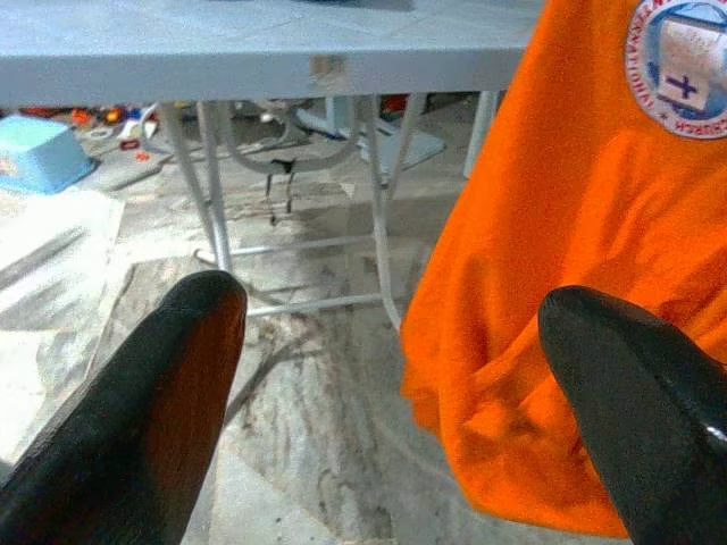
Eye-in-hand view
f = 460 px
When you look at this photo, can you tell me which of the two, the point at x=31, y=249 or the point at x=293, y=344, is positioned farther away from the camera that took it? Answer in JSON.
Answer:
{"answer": "point at x=31, y=249"}
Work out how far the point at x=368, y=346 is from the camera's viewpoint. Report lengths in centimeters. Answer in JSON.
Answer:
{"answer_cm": 105.6}
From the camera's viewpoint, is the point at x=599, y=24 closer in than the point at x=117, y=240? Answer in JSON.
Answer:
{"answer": true}
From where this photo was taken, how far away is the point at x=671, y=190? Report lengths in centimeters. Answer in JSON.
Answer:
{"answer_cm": 26.0}
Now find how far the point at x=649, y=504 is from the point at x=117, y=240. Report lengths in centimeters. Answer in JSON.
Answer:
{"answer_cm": 149.5}
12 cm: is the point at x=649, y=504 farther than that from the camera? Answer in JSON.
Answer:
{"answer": false}
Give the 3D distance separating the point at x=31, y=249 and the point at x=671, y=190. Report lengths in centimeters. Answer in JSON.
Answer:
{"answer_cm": 153.9}
